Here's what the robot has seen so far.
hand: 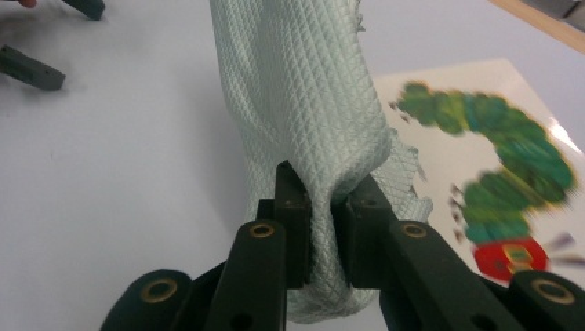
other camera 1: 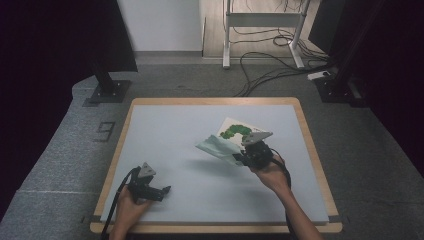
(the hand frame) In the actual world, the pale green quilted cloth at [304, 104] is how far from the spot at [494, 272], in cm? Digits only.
17.2
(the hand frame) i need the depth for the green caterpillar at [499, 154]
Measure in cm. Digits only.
22.2
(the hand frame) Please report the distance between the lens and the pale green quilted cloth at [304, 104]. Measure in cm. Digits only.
8.9
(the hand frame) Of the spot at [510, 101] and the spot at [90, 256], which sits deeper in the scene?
spot at [510, 101]
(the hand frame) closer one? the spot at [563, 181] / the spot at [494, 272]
spot at [494, 272]
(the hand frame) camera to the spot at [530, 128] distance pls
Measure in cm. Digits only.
23.4
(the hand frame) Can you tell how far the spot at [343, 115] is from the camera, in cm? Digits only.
8.6
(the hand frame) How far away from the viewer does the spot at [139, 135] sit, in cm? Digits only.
22.9
